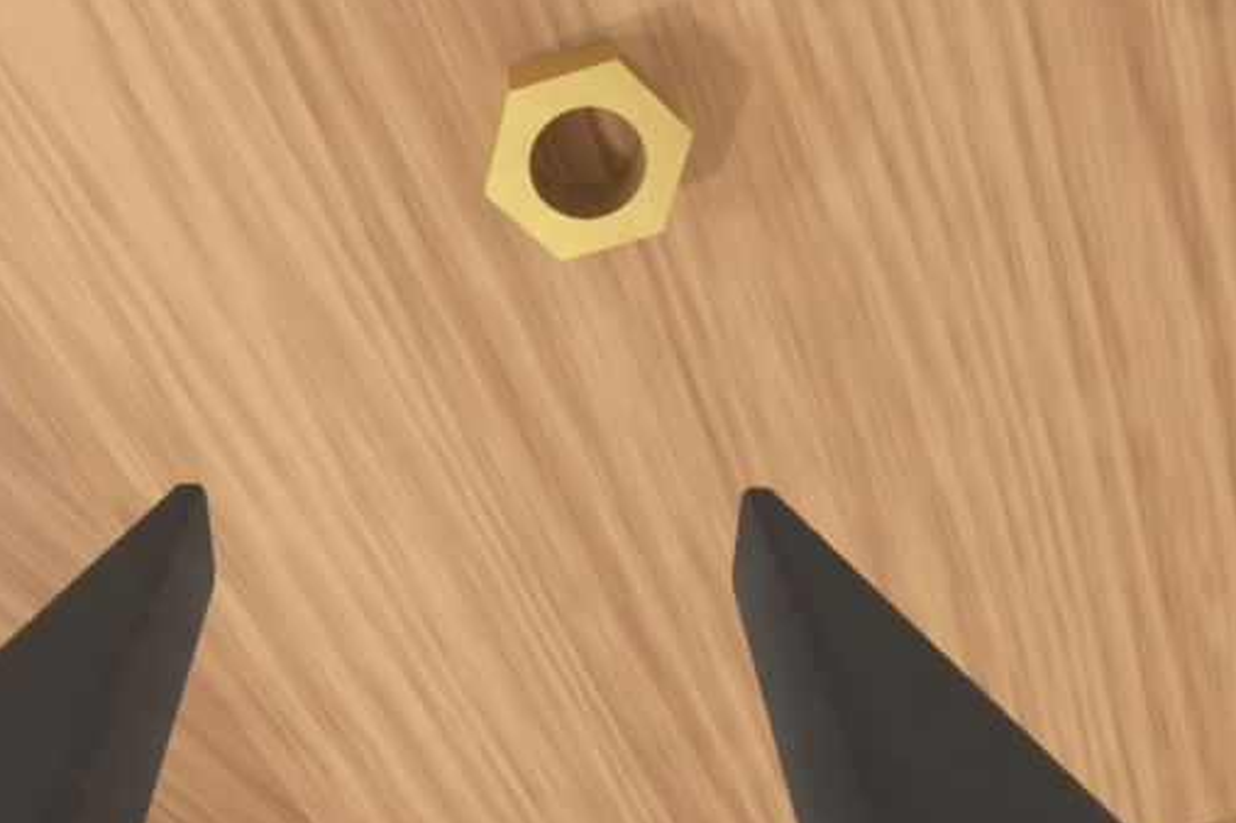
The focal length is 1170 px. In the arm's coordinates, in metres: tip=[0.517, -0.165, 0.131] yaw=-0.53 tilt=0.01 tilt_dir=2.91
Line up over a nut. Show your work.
Nut: pixel (609, 199)
Where the gripper would land: (485, 181)
Error right in the image ≈ 0.028 m
Error up in the image ≈ 0.000 m
Image right, in the arm's axes = (cos(yaw), sin(yaw)) = (cos(-0.53), sin(-0.53)) = (0.863, -0.506)
Image up, in the arm's axes = (-sin(yaw), cos(yaw)) = (0.506, 0.863)
Move = error right · image right + error up · image up = 0.028 · (0.863, -0.506) + 0.000 · (0.506, 0.863) = (0.024, -0.014) m
Goal = tip + move = (0.517, -0.165) + (0.024, -0.014) = (0.541, -0.179) m
Distance to move = √(0.024² + (-0.014)²) = 0.028 m
Already lined up (within 0.02 m)? 0.028 ≥ 0.02, so no
